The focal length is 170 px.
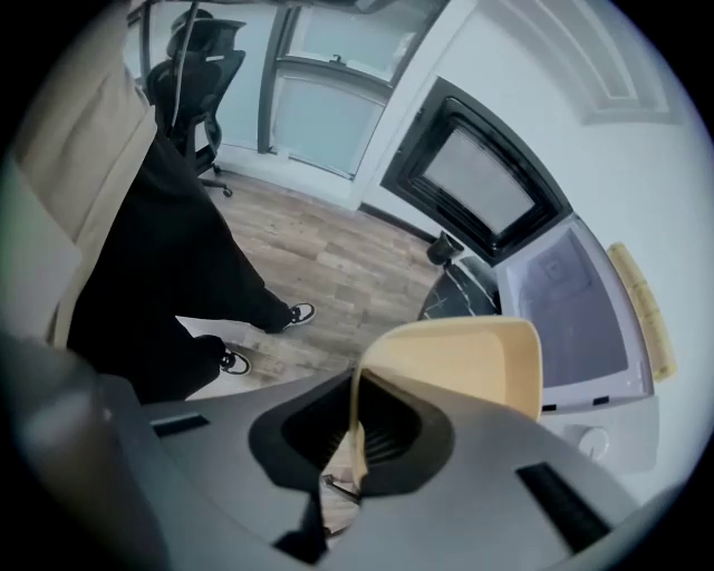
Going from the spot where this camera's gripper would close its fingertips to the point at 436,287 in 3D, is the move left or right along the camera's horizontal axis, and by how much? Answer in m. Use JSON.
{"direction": "right", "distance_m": 0.148}

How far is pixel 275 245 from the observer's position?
944 mm

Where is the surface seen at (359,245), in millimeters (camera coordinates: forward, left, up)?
(1175, -9, 285)

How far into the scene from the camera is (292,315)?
798 millimetres

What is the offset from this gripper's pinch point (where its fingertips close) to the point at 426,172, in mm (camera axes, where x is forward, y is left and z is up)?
(176, -142, 278)

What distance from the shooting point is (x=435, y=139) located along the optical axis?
0.738ft

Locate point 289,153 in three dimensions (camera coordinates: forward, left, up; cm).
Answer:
(119.0, 60.7, 116.7)

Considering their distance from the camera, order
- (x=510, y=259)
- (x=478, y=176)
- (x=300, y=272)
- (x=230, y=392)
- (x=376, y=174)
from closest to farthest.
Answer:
(x=478, y=176) < (x=510, y=259) < (x=230, y=392) < (x=300, y=272) < (x=376, y=174)

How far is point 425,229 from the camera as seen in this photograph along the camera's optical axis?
4.602 ft

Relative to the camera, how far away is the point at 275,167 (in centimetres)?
110.5

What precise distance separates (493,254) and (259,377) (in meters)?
0.976

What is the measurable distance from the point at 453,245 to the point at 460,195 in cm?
112.1

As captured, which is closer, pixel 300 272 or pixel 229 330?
pixel 229 330

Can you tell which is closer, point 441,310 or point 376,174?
point 441,310

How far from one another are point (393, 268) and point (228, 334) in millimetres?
1090

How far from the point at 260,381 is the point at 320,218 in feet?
3.542

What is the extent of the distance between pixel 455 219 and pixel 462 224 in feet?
0.069

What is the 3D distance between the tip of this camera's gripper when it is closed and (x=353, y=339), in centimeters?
82.1

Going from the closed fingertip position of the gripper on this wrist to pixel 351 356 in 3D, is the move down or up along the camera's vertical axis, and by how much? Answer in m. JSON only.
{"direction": "down", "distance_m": 0.321}

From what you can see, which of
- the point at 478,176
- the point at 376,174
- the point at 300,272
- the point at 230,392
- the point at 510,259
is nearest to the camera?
the point at 478,176

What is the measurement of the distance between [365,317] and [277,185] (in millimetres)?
1207

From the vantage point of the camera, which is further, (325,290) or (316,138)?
(316,138)

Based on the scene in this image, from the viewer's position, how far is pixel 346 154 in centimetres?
118.4

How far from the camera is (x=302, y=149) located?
3.842 feet

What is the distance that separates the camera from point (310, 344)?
0.803m

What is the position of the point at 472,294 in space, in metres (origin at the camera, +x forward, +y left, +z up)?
(0.314, -0.240, -0.019)

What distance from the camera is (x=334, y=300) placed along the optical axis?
0.946m
